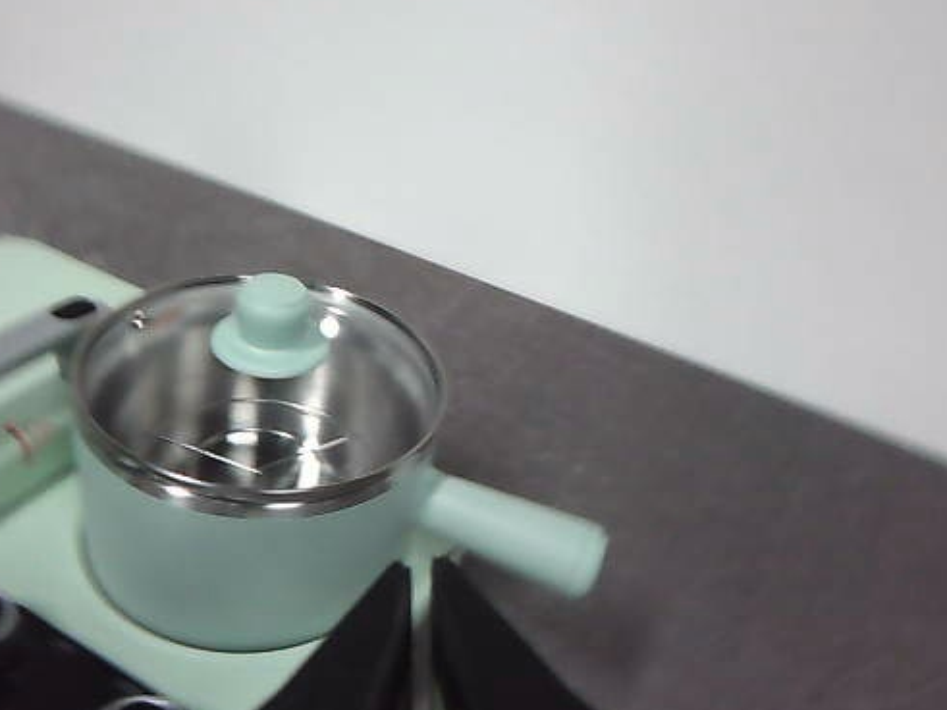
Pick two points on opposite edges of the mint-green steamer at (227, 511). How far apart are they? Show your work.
Physical span ≈ 16.8 cm
Opposite edges: (189, 282), (250, 649)
Span in pixels = √((250 - 189)² + (649 - 282)²) = 372 px
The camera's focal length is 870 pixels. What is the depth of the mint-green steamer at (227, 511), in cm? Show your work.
Depth = focal length × physical span / span in pixels = 870 × 16.8 / 372 = 39.3 cm
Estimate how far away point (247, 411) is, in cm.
43.2
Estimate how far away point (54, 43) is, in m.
0.867
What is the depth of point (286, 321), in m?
0.344
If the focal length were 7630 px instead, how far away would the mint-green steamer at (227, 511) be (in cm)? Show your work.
Depth = focal length × physical span / span in pixels = 7630 × 16.8 / 372 = 344.6 cm
